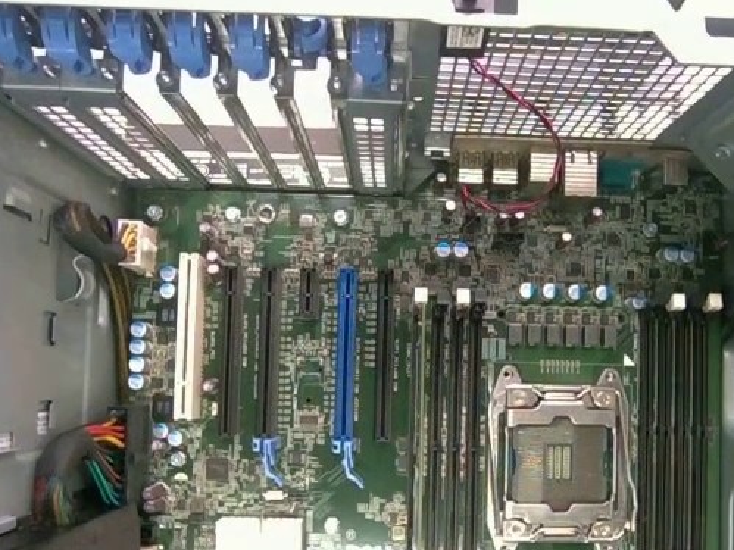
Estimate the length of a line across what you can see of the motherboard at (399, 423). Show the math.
Actual span ≈ 30.4 cm
Opposite edges: (153, 428), (717, 418)
Span in pixels = √((717 − 153)² + (428 − 418)²) = 564 px
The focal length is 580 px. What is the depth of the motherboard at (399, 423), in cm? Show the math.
Distance = focal length × actual span / span in pixels = 580 × 30.4 / 564 = 31.3 cm
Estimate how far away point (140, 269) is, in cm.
29.9
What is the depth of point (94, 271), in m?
0.28
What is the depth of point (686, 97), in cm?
24.0
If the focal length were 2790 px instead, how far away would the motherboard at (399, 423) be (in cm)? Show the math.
Distance = focal length × actual span / span in pixels = 2790 × 30.4 / 564 = 150.4 cm
